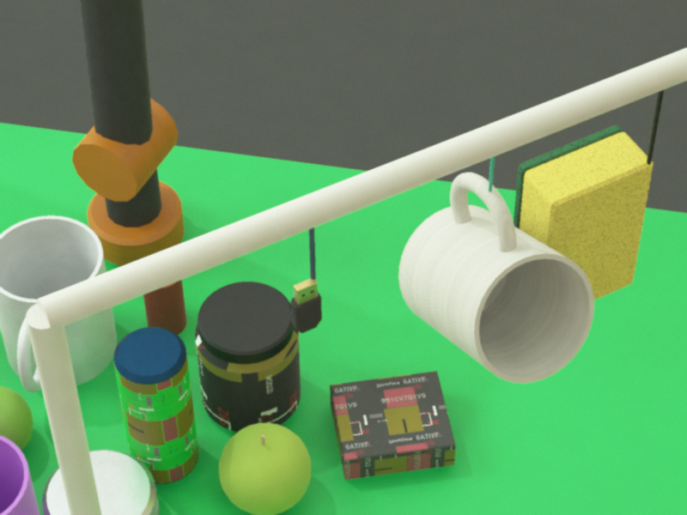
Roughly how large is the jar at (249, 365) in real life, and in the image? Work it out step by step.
Actual span ≈ 11.2 cm
Edge pixels: (240, 281), (256, 423)
Apparent span = √((256 - 240)² + (423 - 281)²) = 143 px
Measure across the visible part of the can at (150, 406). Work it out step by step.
Actual span ≈ 5.2 cm
Edge pixels: (122, 411), (191, 399)
Apparent span = √((191 - 122)² + (411 - 399)²) = 70 px
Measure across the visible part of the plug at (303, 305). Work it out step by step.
Actual span ≈ 1.7 cm
Edge pixels: (291, 305), (321, 305)
Apparent span = 321 - 291 = 30 px
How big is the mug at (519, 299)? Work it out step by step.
Actual span ≈ 11.9 cm
Edge pixels: (421, 224), (580, 346)
Apparent span = √((580 - 421)² + (346 - 224)²) = 200 px
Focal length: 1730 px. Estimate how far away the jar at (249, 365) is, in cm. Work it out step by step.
Depth = focal length · actual span / apparent span = 1730 · 11.2 / 143 = 135.5 cm
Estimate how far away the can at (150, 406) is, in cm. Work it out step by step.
Depth = focal length · actual span / apparent span = 1730 · 5.2 / 70 = 128.5 cm
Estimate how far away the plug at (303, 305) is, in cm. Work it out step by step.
Depth = focal length · actual span / apparent span = 1730 · 1.7 / 30 = 98.0 cm
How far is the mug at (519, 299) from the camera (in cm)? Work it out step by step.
Depth = focal length · actual span / apparent span = 1730 · 11.9 / 200 = 102.9 cm
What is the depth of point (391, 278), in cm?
147.5
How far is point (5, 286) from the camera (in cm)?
139.5
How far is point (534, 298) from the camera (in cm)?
102.2
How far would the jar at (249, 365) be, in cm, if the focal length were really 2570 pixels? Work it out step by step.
Depth = focal length · actual span / apparent span = 2570 · 11.2 / 143 = 201.3 cm
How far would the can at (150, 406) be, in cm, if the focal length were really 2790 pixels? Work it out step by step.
Depth = focal length · actual span / apparent span = 2790 · 5.2 / 70 = 207.3 cm
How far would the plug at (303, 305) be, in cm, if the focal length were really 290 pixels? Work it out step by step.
Depth = focal length · actual span / apparent span = 290 · 1.7 / 30 = 16.4 cm
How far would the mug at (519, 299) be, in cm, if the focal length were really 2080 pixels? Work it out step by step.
Depth = focal length · actual span / apparent span = 2080 · 11.9 / 200 = 123.8 cm
